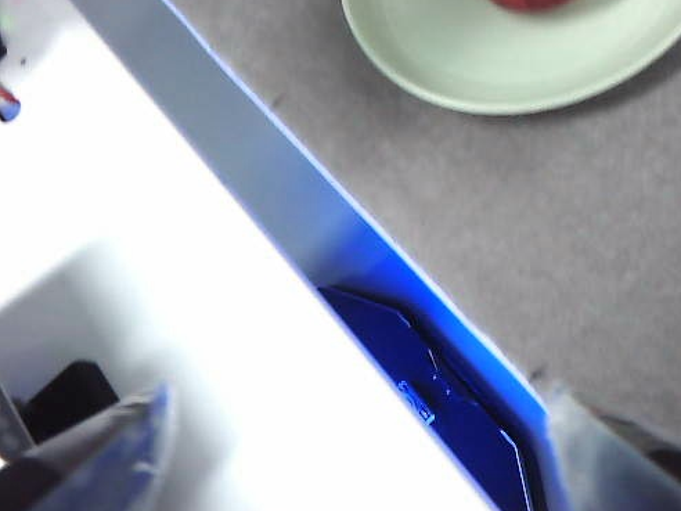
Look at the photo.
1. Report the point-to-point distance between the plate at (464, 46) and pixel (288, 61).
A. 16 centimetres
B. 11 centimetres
B
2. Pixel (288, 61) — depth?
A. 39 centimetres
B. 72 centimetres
A
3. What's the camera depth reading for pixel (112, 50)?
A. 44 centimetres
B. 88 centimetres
A
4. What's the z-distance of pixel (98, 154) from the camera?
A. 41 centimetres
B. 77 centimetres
A
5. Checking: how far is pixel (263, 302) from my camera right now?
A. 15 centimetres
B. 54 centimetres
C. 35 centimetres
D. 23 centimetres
C
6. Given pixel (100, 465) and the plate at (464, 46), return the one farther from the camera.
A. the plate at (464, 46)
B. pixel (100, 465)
A
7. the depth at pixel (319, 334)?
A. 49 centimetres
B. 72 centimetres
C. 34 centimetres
C
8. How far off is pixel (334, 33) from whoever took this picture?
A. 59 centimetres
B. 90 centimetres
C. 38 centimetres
C
